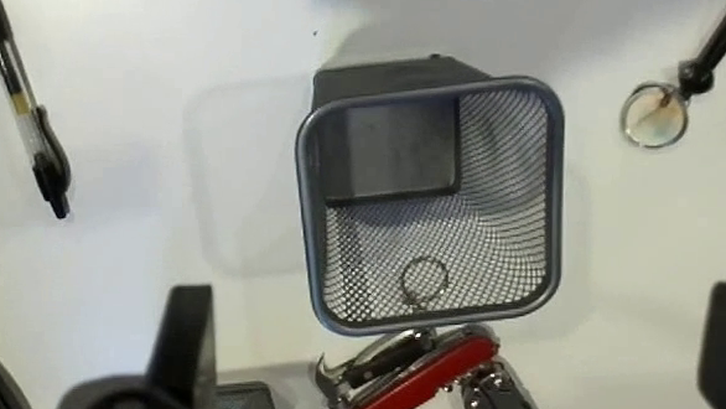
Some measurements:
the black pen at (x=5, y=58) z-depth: 0.401 meters
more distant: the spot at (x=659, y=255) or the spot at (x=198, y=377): the spot at (x=659, y=255)
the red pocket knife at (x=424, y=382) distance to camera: 0.478 meters
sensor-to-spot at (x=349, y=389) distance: 0.488 meters
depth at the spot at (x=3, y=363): 0.466 meters
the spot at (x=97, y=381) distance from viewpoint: 0.475 meters
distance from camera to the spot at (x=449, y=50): 0.435 meters
